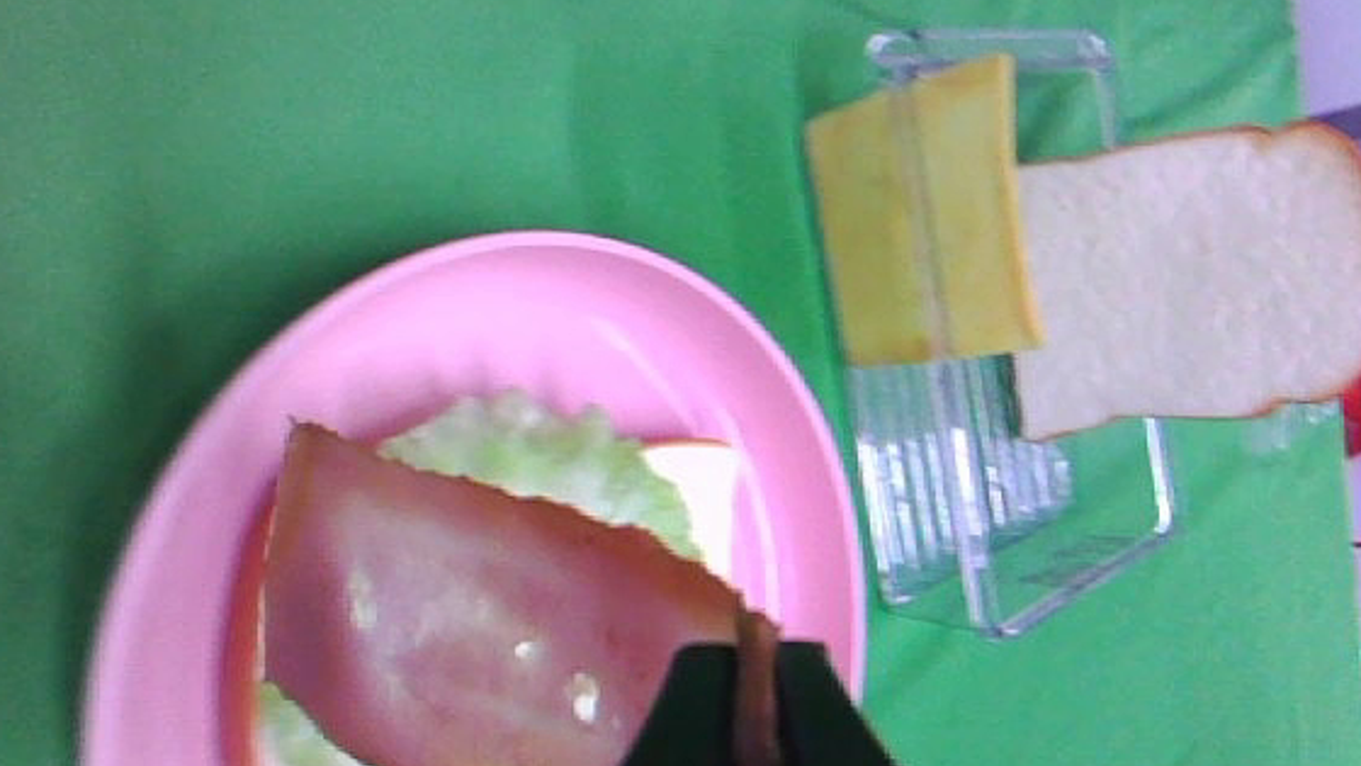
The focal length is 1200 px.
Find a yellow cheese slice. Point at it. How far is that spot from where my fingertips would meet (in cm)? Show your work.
Where the fingertips would meet: pixel (741, 729), depth ~ 12.1 cm
Yellow cheese slice: pixel (917, 161), depth ~ 36.5 cm
Forward = object depth - fingertip depth = 36.5 - 12.1 = 24.4 cm
Right of the fingertips ~ 5.3 cm
Down from the fingertips ~ -10.8 cm
Total distance = sqrt(forward**2 + right**2 + down**2) = sqrt(24.4**2 + 5.3**2 + (-10.8)**2) = 27.2 cm
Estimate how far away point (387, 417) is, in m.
0.275
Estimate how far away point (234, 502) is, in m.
0.250
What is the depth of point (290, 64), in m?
0.280
